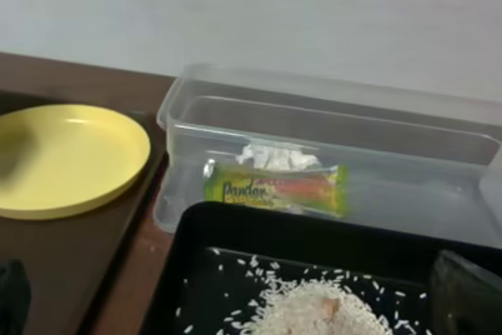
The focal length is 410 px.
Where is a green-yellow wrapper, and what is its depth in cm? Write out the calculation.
Location: (307, 191)
Edges: (204, 185), (344, 192)
Span in pixels = sqrt((344 - 204)**2 + (192 - 185)**2) = 140 px
Actual span ~ 12.7 cm
Depth = focal length * actual span / span in pixels = 410 * 12.7 / 140 = 37.2 cm
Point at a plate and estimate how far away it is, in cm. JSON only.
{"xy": [71, 149], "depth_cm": 42.0}
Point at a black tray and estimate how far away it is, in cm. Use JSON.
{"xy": [314, 245], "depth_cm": 30.6}
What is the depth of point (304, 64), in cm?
57.8
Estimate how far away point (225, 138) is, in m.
0.291
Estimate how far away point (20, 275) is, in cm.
9.4
